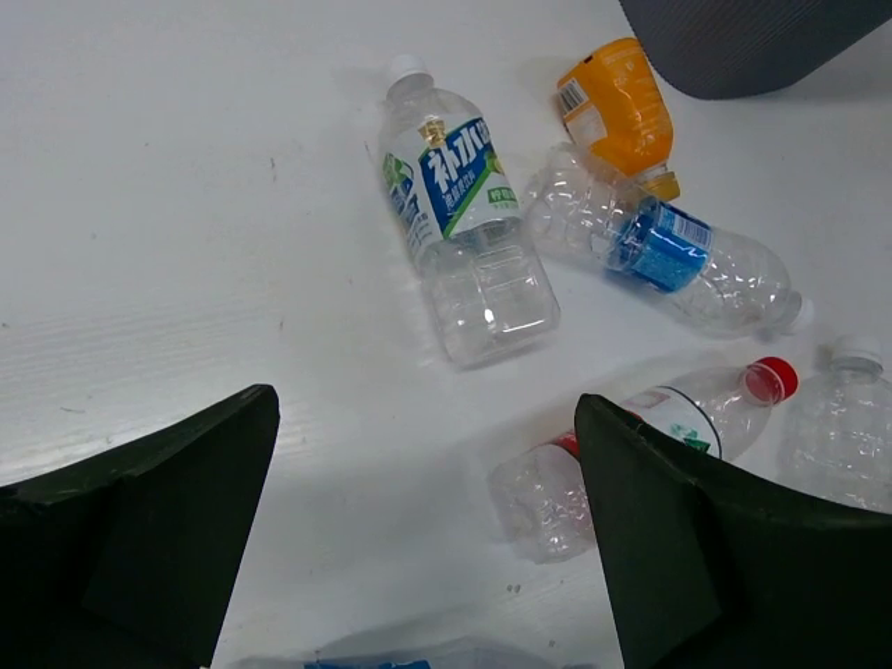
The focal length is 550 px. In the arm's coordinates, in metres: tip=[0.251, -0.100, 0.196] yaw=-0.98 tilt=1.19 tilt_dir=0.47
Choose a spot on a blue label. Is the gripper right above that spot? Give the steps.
Blue label: pixel (456, 167)
Where the gripper would land: (344, 454)
Error right in the image ≈ 0.046 m
Error up in the image ≈ 0.156 m
Image right, in the arm's axes = (cos(yaw), sin(yaw)) = (cos(-0.98), sin(-0.98)) = (0.557, -0.830)
Image up, in the arm's axes = (-sin(yaw), cos(yaw)) = (0.830, 0.557)
Move = error right × image right + error up × image up = 0.046 × (0.557, -0.830) + 0.156 × (0.830, 0.557) = (0.155, 0.049) m
New position = tip + move = (0.251, -0.100) + (0.155, 0.049) = (0.406, -0.051) m
Distance to move = √(0.155² + 0.049²) = 0.163 m
Lined up (within 0.02 m)? 0.163 ≥ 0.02, so no
